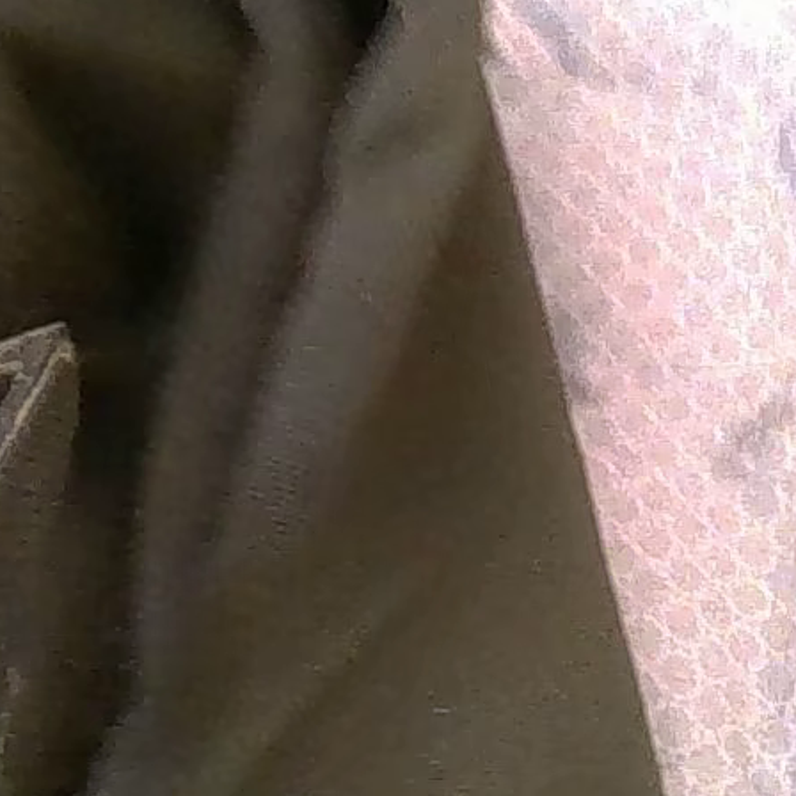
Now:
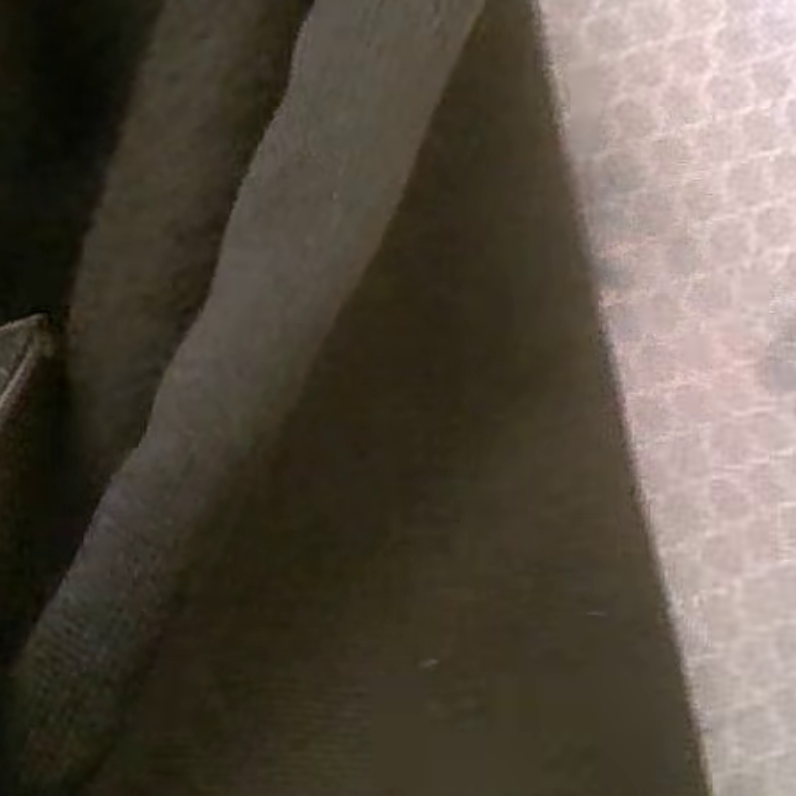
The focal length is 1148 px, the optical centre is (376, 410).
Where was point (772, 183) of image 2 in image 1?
[721, 312]
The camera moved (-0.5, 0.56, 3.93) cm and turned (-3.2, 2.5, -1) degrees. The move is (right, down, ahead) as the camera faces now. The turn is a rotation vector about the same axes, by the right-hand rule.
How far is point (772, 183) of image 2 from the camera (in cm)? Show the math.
Match in image 1: (721, 312)
Lens distortion: small
Without the rotation = (721, 312) rotated by (3.2, -2.5, 1) degrees = (671, 254)
Shift in x = 671 - 772 = -101 px
Pixels from centre = 671 - 376 = 295 px
Depth = (focal length * move right - pixels from centre * move ahead) / shift = (1148 * (-0.5) - 295 * 3.93) / (-101) = (-574 - 1159.35) / (-101) = -1733.35 / (-101) = 17.2 cm
